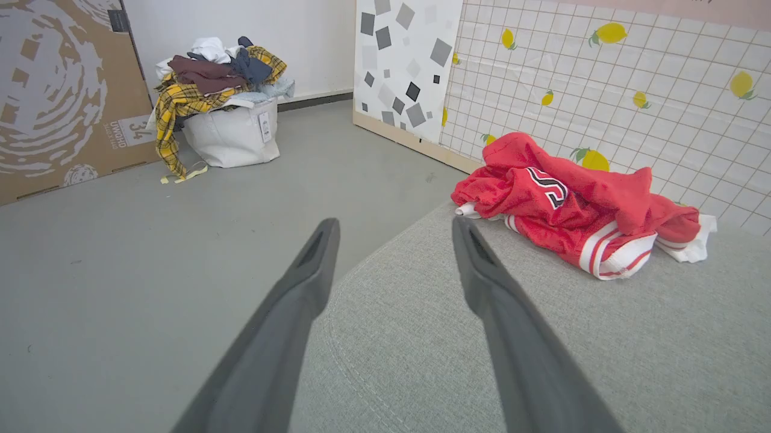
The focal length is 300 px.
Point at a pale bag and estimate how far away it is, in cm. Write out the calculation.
Location: (226, 134)
Opposite edges: (191, 147), (276, 128)
Apparent span = sqrt((276 - 191)**2 + (147 - 128)**2) = 87 px
Actual span ~ 33.9 cm
Depth = focal length * actual span / apparent span = 300 * 33.9 / 87 = 116.9 cm
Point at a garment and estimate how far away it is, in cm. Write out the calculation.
Location: (199, 73)
Opposite edges: (203, 92), (210, 62)
Apparent span = sqrt((210 - 203)**2 + (92 - 62)**2) = 31 px
Actual span ~ 10.1 cm
Depth = focal length * actual span / apparent span = 300 * 10.1 / 31 = 97.7 cm
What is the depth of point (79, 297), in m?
0.677
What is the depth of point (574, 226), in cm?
30.3
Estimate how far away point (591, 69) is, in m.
0.840
